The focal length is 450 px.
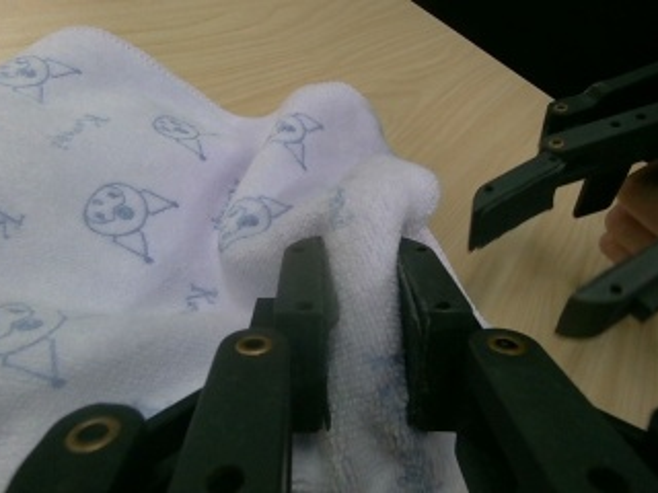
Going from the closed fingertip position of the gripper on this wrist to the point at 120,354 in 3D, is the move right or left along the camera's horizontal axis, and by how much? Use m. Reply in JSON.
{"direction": "left", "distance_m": 0.054}

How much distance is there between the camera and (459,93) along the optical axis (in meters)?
0.404

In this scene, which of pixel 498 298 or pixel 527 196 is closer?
pixel 527 196

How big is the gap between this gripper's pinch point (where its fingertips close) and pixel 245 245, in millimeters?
34

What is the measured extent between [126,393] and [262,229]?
0.056 m

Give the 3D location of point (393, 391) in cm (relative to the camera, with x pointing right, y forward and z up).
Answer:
(1.3, 8.8, -2.9)

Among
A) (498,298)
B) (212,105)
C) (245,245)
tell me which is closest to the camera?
(245,245)

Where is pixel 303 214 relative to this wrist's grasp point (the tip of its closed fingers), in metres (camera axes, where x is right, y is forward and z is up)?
(-0.013, 0.010, 0.016)

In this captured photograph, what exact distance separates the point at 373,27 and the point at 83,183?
35.6 cm

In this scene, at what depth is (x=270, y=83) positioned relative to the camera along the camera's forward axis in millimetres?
292

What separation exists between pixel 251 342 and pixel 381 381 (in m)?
0.031

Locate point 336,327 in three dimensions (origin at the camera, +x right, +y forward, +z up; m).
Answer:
(0.001, 0.093, -0.017)

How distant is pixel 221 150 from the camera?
182 mm

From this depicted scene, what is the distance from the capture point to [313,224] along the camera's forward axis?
11.9 cm

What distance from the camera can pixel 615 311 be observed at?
13.7 centimetres

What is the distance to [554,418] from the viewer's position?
2.16 inches

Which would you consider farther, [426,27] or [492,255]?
[426,27]

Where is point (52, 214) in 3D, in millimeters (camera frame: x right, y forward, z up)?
(-84, 132, 10)

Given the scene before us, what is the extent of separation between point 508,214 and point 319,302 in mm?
121

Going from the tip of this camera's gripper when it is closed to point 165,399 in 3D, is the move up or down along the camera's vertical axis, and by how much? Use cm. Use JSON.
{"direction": "down", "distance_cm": 3.0}

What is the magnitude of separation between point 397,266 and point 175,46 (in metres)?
0.250

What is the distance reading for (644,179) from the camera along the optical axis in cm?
20.8

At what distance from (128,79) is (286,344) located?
169 millimetres

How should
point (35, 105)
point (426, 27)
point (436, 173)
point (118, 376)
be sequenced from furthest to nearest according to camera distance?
point (426, 27) → point (436, 173) → point (35, 105) → point (118, 376)

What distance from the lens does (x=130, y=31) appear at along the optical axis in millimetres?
269

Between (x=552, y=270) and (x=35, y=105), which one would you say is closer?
(x=35, y=105)

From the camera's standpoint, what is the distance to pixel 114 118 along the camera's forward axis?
16.9 centimetres
